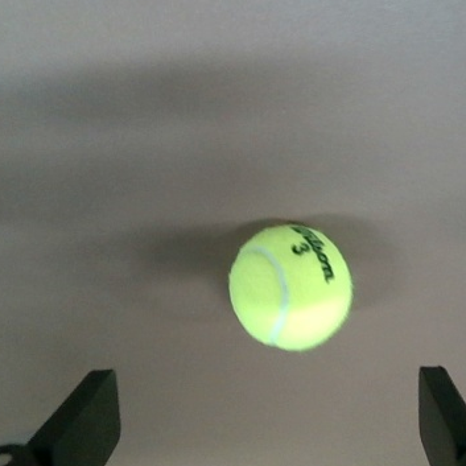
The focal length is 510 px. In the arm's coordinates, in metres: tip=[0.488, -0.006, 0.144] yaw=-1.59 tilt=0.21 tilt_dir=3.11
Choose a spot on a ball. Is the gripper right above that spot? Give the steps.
Ball: at (292, 285)
Spot straight below the gripper: (279, 244)
Offset right in the image ≈ 0.006 m
Offset up in the image ≈ -0.017 m
Image right, in the arm's axes = (cos(yaw), sin(yaw)) = (cos(-1.59), sin(-1.59)) = (-0.019, -1.000)
Image up, in the arm's axes = (-sin(yaw), cos(yaw)) = (1.000, -0.019)
Move = offset right × image right + offset up × image up = 0.006 × (-0.019, -1.000) + (-0.017) × (1.000, -0.019) = (-0.017, -0.006) m
Target = tip + move = (0.488, -0.006) + (-0.017, -0.006) = (0.471, -0.012) m
Length of the move = √((-0.017)² + (-0.006)²) = 0.018 m
Lined up (within 0.02 m)? 0.018 < 0.02, so yes
